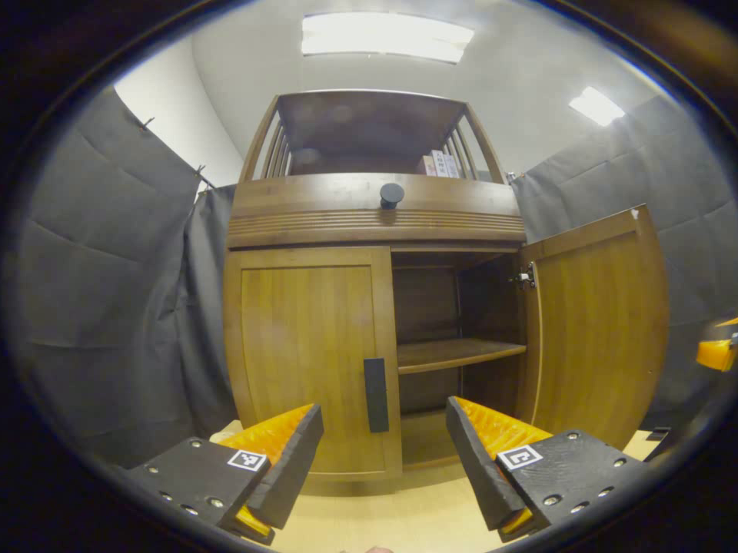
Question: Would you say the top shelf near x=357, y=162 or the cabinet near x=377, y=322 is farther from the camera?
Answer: top shelf

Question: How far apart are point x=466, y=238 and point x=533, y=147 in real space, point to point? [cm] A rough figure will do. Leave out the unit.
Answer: 159

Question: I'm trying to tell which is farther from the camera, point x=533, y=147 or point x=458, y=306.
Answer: point x=533, y=147

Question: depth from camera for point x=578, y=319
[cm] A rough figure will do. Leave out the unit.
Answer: 30

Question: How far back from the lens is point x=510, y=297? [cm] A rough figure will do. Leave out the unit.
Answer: 50

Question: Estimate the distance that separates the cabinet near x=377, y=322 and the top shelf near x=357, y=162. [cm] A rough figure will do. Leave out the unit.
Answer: 75

